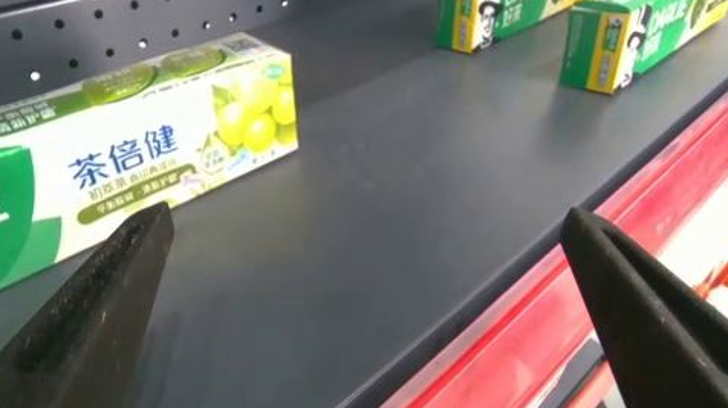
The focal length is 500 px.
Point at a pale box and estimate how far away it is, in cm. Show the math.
Pixel: (68, 168)
Opposite edges: (25, 99), (80, 250)
Span in the image = √((80 − 25)² + (250 − 99)²) = 161 px
True span ≈ 6.2 cm
Distance from the camera = focal length × true span ÷ span in the image = 500 × 6.2 ÷ 161 = 19.3 cm
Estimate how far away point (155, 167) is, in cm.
21.6
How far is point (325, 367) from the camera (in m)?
0.167
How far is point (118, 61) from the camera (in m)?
0.343
